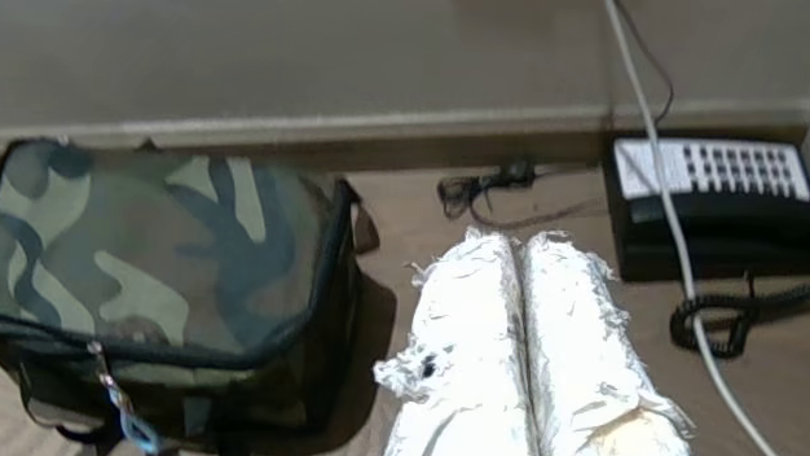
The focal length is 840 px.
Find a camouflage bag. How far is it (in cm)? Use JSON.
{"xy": [150, 276], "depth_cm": 68.1}
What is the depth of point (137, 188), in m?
0.718
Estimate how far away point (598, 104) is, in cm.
89.3
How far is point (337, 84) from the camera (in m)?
0.862
